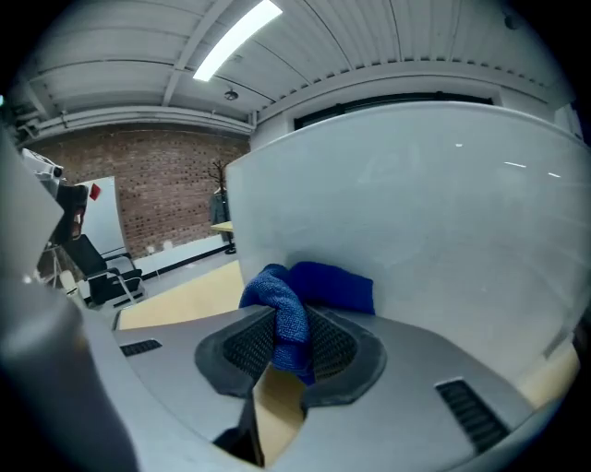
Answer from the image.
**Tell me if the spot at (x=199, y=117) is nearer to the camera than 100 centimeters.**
no

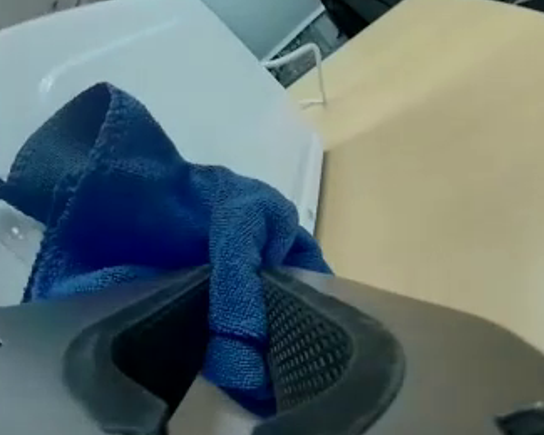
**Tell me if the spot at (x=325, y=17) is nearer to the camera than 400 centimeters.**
yes

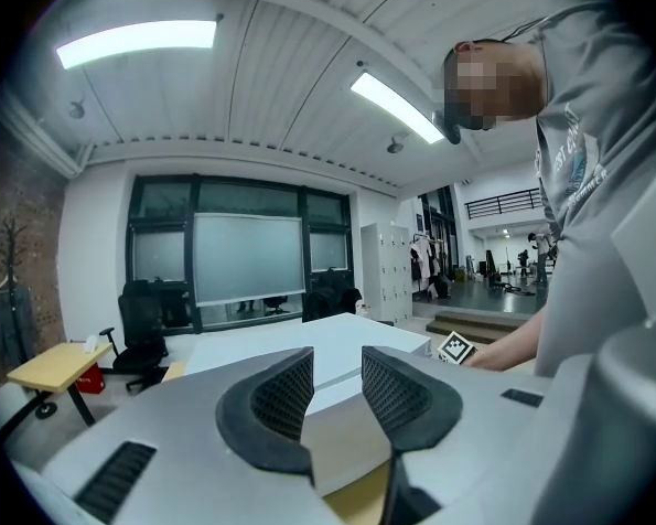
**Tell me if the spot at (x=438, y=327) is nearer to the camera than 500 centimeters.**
yes

